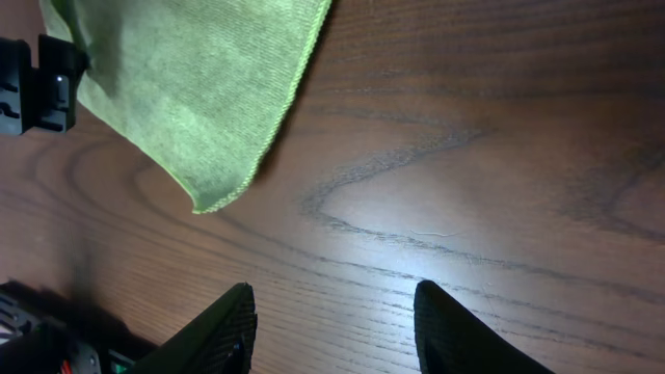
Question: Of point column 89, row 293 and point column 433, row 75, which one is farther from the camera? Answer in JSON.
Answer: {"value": "point column 89, row 293"}

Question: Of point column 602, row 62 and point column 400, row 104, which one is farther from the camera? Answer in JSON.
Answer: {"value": "point column 400, row 104"}

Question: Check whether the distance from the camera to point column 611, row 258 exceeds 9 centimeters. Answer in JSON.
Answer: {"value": true}

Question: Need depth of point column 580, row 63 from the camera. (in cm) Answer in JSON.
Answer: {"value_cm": 13.3}

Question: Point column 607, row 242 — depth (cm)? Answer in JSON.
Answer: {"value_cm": 13.9}

